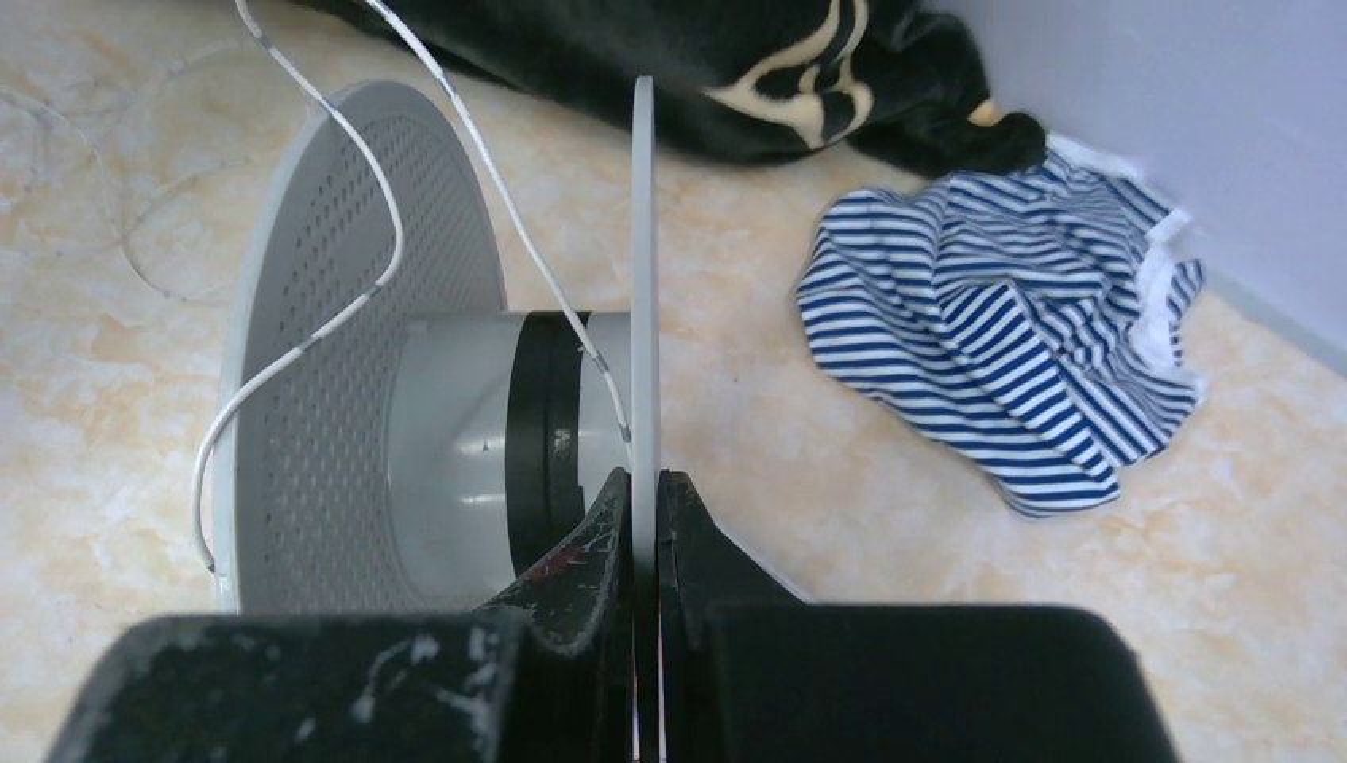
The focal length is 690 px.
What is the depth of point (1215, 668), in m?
0.38
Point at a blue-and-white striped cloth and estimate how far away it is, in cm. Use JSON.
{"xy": [998, 293], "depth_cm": 38.8}
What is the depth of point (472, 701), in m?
0.03
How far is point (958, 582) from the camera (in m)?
0.39
